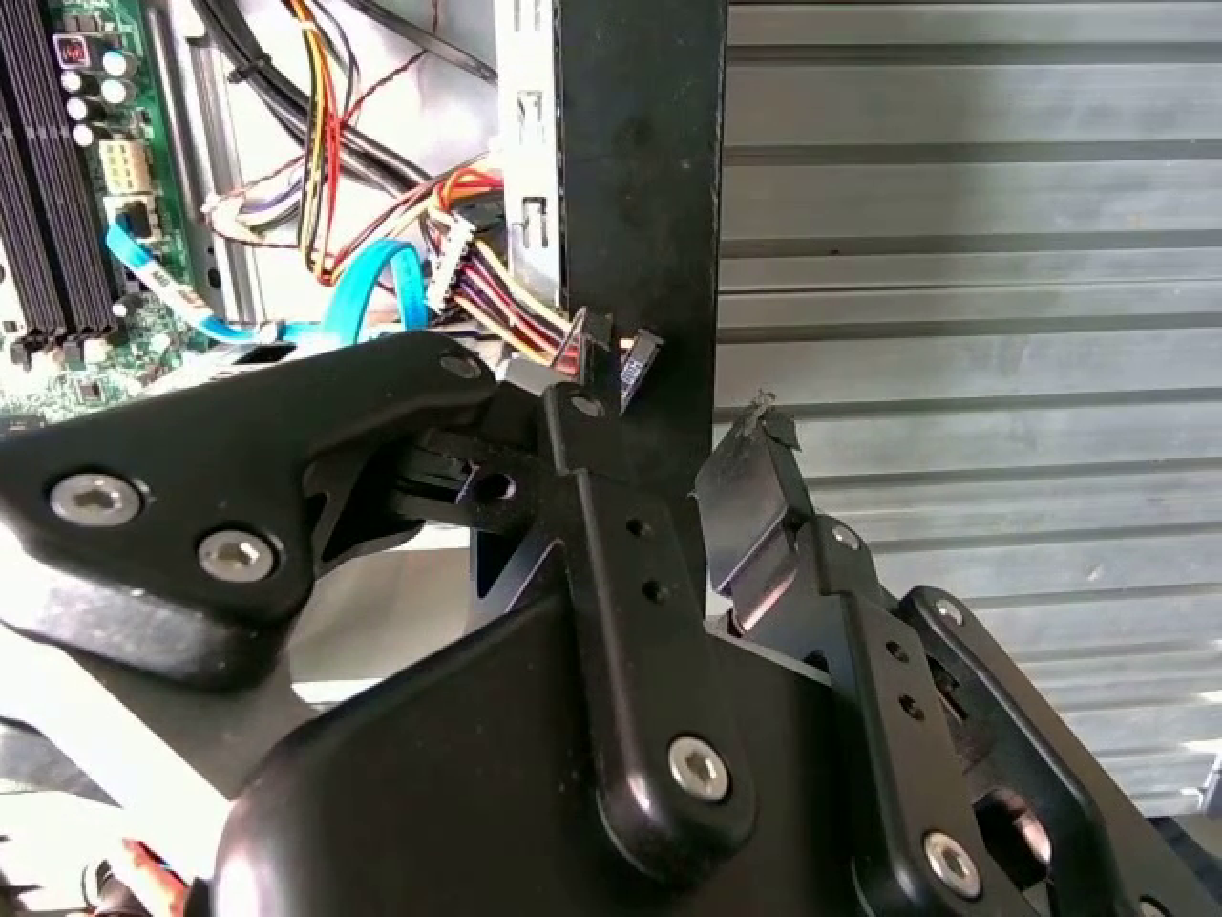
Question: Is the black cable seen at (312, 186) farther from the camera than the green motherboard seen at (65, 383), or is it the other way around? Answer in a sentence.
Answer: Checking the black cable seen at (312, 186) against the green motherboard seen at (65, 383), the farther from the camera turns out to be the green motherboard.

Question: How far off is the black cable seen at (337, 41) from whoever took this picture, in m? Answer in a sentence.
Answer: Seen from the camera, the black cable seen at (337, 41) lies at a depth of 0.293 meters.

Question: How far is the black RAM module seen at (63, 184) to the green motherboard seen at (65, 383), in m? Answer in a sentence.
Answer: The segment joining the black RAM module seen at (63, 184) and the green motherboard seen at (65, 383) has a length of 0.085 meters.

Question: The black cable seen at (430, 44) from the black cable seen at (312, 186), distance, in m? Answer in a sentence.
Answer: The black cable seen at (430, 44) and the black cable seen at (312, 186) sit about 0.089 meters from each other.

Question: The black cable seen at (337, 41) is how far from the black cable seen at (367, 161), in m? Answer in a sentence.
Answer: The distance separating the black cable seen at (367, 161) and the black cable seen at (337, 41) is roughly 0.071 meters.

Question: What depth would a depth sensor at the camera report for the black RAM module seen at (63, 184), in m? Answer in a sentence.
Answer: Along the camera's viewing axis, the black RAM module seen at (63, 184) is 0.291 meters out.

